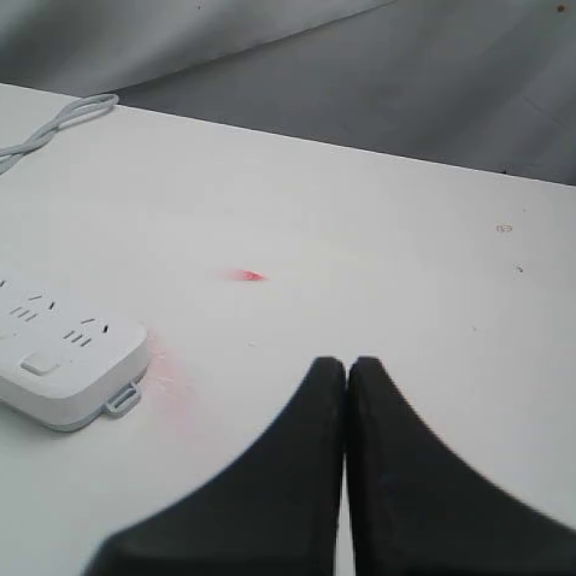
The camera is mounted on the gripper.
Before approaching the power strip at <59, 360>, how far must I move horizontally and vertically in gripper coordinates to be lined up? 14.9 centimetres left, 8.7 centimetres down
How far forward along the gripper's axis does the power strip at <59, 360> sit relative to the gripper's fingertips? 18.3 centimetres
